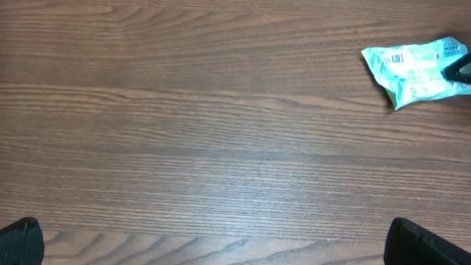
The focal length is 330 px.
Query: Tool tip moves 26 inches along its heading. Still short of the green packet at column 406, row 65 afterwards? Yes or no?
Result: No.
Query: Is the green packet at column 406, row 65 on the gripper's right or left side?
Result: For alignment with the green packet at column 406, row 65, the direction of travel is right.
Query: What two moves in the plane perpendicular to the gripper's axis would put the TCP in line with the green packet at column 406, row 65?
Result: The in-plane displacement from the gripper axis to the green packet at column 406, row 65 amounts to 9.6 inches to the right and 1.6 inches down.
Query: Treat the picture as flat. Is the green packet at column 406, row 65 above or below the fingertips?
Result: In the picture, the green packet at column 406, row 65 is above the fingertips.
